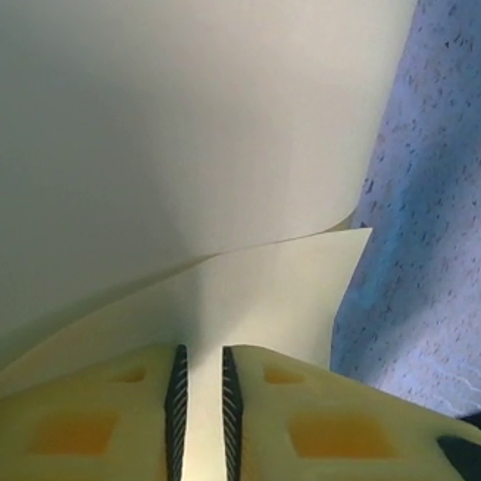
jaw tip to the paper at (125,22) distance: 57 mm
